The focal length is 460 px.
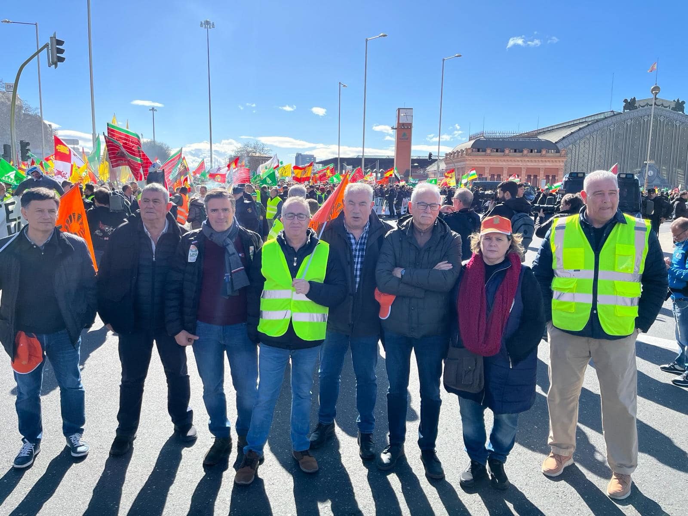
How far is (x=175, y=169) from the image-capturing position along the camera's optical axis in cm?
1228

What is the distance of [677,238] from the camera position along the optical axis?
4.91 meters

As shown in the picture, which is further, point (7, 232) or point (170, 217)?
point (7, 232)

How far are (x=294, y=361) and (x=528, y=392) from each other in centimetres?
160

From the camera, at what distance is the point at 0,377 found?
4.76 meters

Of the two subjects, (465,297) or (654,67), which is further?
(654,67)

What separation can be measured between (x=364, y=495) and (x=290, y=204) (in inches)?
78.7

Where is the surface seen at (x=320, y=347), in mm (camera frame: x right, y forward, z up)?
(-176, 3398, -658)

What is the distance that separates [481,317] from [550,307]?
0.69 meters

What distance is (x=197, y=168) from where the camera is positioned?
22.1 m

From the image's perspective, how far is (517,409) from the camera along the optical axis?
3.05 meters

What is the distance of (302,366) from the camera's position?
322 cm

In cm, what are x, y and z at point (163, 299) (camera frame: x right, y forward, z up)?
(-137, 349, -31)

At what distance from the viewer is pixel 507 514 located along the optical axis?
9.33 ft

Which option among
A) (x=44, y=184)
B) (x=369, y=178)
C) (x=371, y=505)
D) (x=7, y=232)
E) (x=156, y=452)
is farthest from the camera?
(x=369, y=178)

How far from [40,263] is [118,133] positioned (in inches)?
198

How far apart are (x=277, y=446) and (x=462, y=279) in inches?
75.5

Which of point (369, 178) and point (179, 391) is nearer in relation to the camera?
point (179, 391)

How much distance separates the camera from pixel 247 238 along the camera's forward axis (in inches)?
135

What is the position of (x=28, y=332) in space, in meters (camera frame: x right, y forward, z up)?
(-2.25, 3.28, -0.53)

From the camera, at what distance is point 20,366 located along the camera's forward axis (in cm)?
323

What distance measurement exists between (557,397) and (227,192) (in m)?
2.81

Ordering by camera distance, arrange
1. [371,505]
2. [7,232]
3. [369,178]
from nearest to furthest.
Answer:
[371,505]
[7,232]
[369,178]
